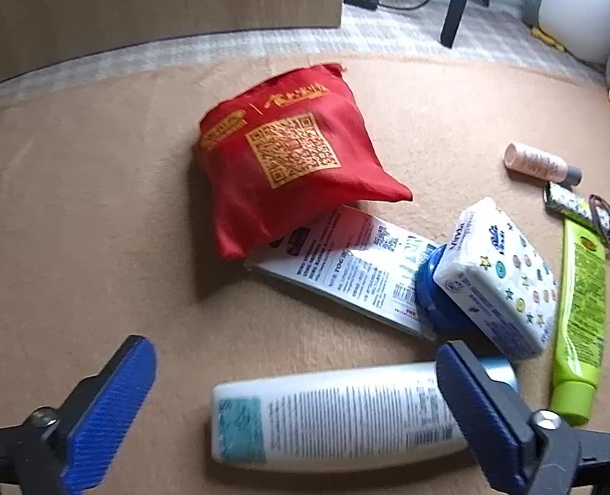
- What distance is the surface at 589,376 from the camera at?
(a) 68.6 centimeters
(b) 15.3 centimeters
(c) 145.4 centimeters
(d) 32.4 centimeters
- (b)
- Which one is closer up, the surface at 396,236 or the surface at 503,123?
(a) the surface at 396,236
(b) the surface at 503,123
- (a)
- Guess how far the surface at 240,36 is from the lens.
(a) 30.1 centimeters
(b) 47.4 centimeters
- (a)
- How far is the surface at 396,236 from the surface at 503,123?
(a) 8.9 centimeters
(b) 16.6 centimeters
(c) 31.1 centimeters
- (b)
